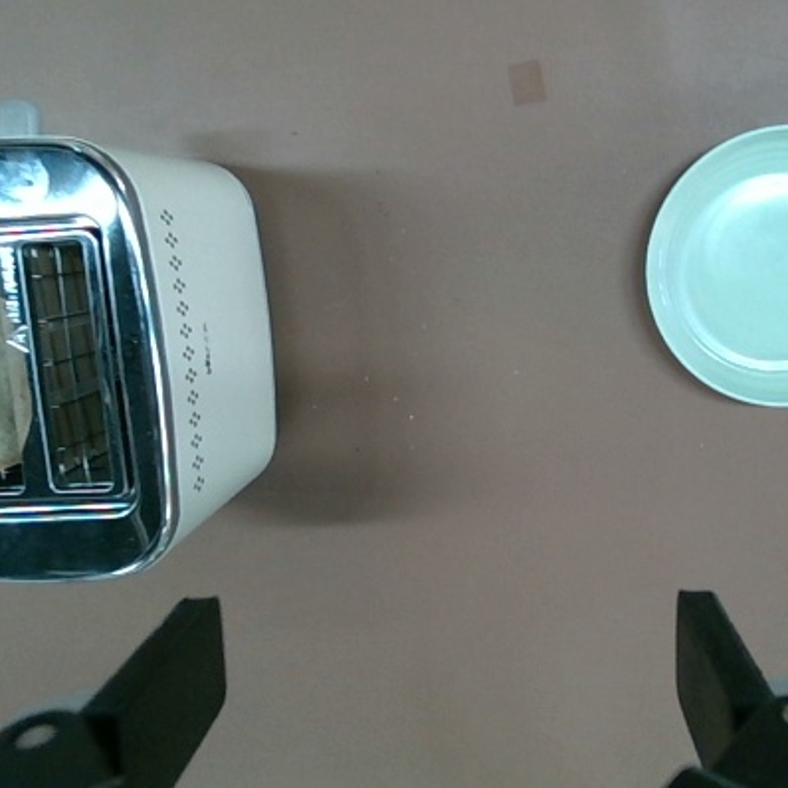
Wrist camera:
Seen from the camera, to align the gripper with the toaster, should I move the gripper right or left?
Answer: left
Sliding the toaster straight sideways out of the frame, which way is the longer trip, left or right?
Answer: right
